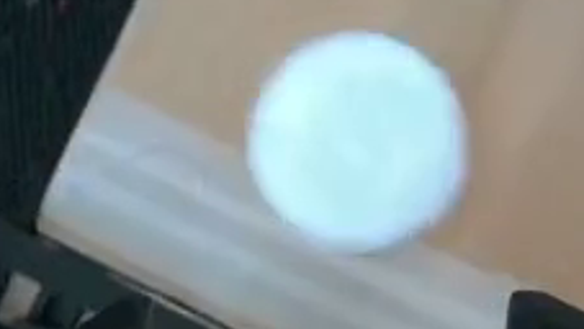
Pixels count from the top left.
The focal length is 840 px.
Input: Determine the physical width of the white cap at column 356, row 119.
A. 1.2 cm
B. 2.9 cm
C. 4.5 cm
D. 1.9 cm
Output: C
